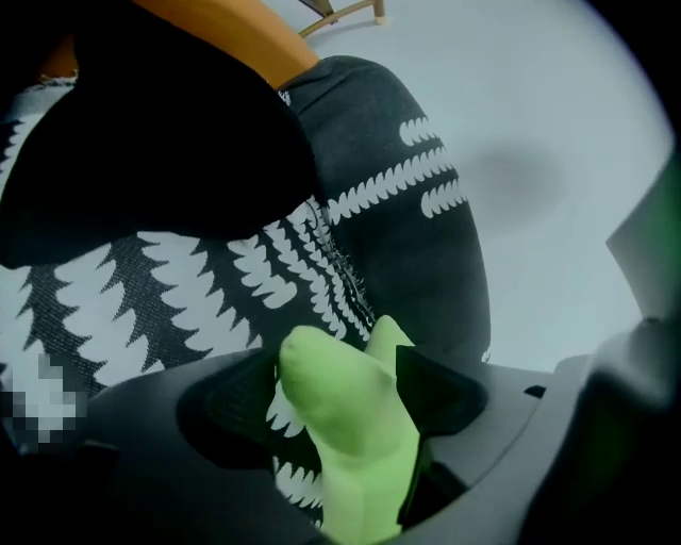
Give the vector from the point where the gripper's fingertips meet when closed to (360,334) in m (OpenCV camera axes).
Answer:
(0.031, 0.060, 0.160)

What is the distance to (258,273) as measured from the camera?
5.55 inches

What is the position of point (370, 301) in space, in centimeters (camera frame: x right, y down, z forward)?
(6.3, 6.1, 30.0)

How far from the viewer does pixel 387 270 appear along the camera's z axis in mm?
277

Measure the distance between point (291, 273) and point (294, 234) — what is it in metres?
0.061

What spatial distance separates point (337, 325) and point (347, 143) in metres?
0.278

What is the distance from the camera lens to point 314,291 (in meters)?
0.204

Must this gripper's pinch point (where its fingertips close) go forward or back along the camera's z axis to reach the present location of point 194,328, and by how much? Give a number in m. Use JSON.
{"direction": "back", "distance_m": 0.028}

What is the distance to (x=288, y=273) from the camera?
0.583 feet

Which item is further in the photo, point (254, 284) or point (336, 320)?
point (336, 320)

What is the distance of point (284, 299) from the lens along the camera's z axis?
15.6cm

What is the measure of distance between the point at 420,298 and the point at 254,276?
0.277m

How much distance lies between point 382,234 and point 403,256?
0.052m

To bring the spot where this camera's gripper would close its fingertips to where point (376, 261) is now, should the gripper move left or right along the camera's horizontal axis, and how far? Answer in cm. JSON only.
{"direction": "right", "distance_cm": 5.8}

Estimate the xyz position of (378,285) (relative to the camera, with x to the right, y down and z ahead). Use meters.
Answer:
(0.074, 0.029, 0.288)

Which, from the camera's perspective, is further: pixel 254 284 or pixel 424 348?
pixel 424 348

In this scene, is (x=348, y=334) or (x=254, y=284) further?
(x=348, y=334)

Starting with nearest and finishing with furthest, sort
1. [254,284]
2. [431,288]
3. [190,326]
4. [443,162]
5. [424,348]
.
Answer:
[190,326], [254,284], [443,162], [431,288], [424,348]

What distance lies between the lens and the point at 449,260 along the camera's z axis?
0.826 feet

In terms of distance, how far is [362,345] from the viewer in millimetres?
264

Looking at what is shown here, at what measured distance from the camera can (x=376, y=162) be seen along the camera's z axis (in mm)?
220

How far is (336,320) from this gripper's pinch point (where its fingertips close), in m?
0.118

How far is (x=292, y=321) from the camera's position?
151 millimetres

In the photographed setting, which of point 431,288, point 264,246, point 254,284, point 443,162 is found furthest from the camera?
point 431,288

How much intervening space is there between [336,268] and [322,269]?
0.040m

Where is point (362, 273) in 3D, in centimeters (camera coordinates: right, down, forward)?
(4.4, 0.5, 28.6)

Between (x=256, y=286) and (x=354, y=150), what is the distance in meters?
0.239
